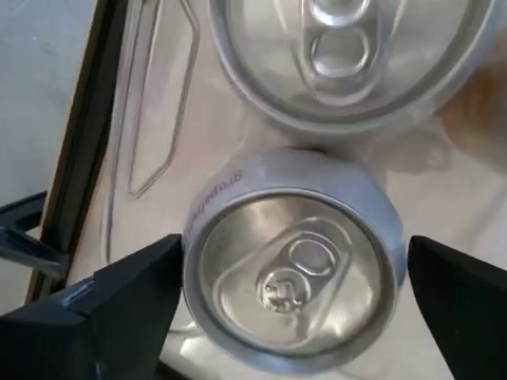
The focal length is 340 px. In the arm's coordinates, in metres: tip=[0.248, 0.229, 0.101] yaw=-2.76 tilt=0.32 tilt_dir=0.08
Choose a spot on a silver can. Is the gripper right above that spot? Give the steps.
Silver can: at (296, 271)
Spot straight below the gripper: (286, 253)
Offset right in the image ≈ 0.006 m
Offset up in the image ≈ 0.002 m
Image right, in the arm's axes = (cos(yaw), sin(yaw)) = (cos(-2.76), sin(-2.76)) = (-0.928, -0.372)
Image up, in the arm's axes = (-sin(yaw), cos(yaw)) = (0.372, -0.928)
Move = offset right × image right + offset up × image up = 0.006 × (-0.928, -0.372) + 0.002 × (0.372, -0.928) = (-0.005, -0.004) m
Goal = tip + move = (0.248, 0.229) + (-0.005, -0.004) = (0.243, 0.225) m
Distance to move = √((-0.005)² + (-0.004)²) = 0.006 m
Lined up (within 0.02 m)? 0.006 < 0.02, so yes
